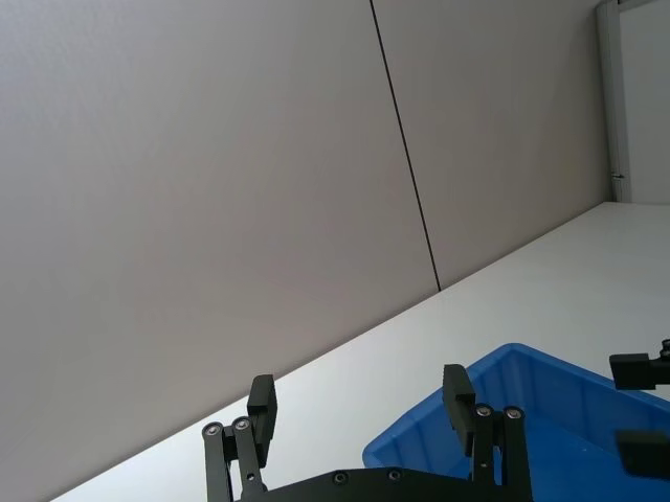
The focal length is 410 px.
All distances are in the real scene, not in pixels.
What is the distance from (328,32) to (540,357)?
1.436 ft

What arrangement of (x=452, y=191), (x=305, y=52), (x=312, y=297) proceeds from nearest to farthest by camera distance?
(x=305, y=52) → (x=312, y=297) → (x=452, y=191)

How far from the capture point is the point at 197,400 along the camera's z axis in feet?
1.657

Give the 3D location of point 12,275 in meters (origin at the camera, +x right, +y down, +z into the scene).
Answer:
(-0.319, 0.030, 0.401)

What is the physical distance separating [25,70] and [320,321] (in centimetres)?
42.7

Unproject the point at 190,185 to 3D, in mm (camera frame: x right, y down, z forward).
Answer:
(-166, -67, 467)

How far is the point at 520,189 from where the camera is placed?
701 millimetres

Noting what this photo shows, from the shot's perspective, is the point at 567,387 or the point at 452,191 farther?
the point at 452,191

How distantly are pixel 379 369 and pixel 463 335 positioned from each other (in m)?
0.118

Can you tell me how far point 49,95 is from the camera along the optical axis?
398 millimetres

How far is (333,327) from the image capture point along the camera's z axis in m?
0.583

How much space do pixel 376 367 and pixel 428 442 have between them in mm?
190

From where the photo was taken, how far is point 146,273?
458 millimetres

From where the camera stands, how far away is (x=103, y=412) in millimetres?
457

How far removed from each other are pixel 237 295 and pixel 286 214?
118 millimetres

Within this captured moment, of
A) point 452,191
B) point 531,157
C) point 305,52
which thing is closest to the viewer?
point 305,52

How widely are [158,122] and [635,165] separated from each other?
2.503ft

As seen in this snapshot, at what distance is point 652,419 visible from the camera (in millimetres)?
275

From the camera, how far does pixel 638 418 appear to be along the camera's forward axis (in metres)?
0.284

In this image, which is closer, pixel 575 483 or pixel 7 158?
pixel 575 483

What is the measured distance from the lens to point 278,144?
50.7 centimetres

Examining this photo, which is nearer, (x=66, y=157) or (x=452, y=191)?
(x=66, y=157)

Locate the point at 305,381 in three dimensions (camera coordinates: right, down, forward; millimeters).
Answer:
(-40, 174, 526)
